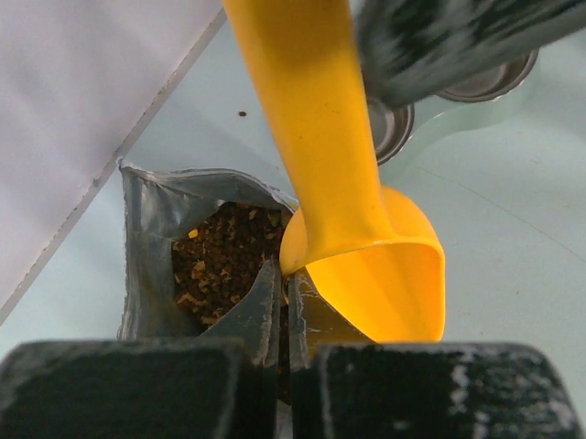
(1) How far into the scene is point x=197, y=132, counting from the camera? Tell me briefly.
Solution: From the viewpoint of this photo, point x=197, y=132 is 58.3 cm away.
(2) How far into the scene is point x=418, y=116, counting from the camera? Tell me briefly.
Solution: From the viewpoint of this photo, point x=418, y=116 is 45.2 cm away.
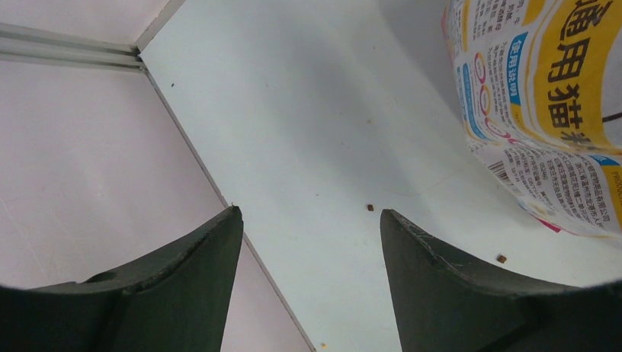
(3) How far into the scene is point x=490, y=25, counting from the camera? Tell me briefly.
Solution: From the viewpoint of this photo, point x=490, y=25 is 17.6 cm away.
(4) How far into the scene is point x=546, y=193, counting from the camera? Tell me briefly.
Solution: From the viewpoint of this photo, point x=546, y=193 is 21.4 cm away.
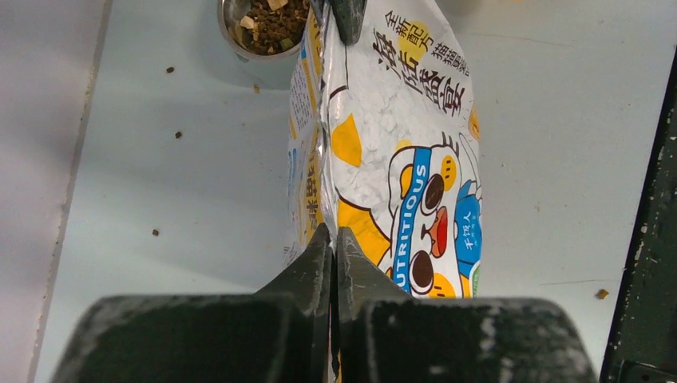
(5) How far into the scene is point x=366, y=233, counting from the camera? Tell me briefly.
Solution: From the viewpoint of this photo, point x=366, y=233 is 16.3 cm away.
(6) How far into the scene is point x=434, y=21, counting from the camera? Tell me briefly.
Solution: From the viewpoint of this photo, point x=434, y=21 is 20.2 cm away.
